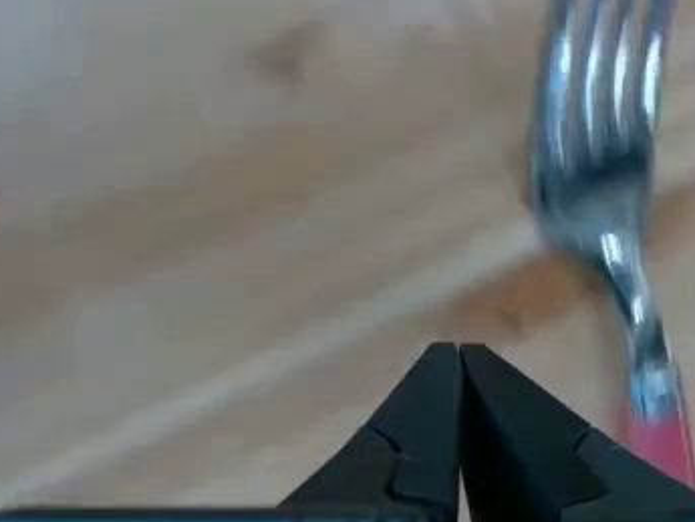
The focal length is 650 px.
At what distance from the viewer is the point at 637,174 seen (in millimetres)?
123

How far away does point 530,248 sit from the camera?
0.407 feet

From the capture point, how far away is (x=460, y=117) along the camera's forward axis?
0.113 metres

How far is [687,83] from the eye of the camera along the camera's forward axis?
4.71 inches

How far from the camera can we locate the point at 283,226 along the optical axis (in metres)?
0.113

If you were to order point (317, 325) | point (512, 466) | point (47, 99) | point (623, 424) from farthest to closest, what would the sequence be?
point (623, 424) → point (317, 325) → point (47, 99) → point (512, 466)

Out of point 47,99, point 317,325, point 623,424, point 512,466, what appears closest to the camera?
point 512,466

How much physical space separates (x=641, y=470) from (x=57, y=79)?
93 millimetres

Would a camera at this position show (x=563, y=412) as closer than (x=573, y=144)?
Yes

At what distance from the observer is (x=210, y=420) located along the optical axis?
122 mm

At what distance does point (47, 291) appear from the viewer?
4.26 inches

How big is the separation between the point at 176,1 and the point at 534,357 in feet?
0.305

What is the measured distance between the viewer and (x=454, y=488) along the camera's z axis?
6.1 cm

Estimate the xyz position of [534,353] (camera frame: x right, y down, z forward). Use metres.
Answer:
(0.039, 0.019, 0.132)

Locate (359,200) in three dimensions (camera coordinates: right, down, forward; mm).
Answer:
(2, -10, 114)

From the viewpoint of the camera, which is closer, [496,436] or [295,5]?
[496,436]

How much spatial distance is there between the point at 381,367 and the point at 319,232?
30 mm

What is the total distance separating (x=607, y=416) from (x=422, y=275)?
5.8cm

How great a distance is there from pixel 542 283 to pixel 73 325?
0.085m

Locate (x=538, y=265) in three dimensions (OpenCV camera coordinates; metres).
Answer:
(0.038, 0.001, 0.125)

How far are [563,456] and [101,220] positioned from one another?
0.255 ft

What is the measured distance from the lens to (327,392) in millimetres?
125

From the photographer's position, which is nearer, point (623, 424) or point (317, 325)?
point (317, 325)
